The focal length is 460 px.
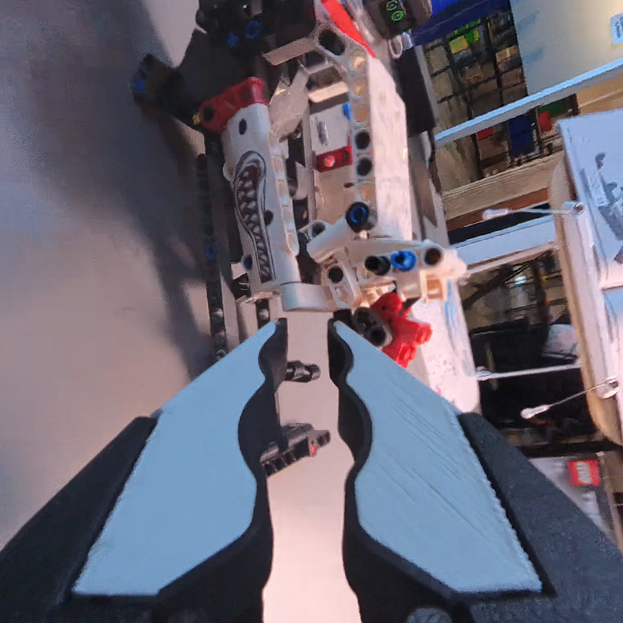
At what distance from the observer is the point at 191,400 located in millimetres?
98

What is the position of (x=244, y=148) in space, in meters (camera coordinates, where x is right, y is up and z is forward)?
(-0.021, 0.050, 0.156)

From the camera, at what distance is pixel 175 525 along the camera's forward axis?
6.8 cm

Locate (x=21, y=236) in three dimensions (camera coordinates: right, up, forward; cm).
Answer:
(-8.0, 1.9, 13.1)

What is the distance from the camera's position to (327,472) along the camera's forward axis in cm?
24.5

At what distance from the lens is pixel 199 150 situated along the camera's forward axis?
0.707ft

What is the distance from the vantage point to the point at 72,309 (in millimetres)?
138

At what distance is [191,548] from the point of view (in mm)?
64

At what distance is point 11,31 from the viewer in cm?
14.8

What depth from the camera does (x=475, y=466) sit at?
0.263 feet

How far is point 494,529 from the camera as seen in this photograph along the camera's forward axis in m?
0.068

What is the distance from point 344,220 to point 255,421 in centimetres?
7.5

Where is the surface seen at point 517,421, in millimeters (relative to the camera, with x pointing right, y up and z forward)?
(1053, -580, 2275)
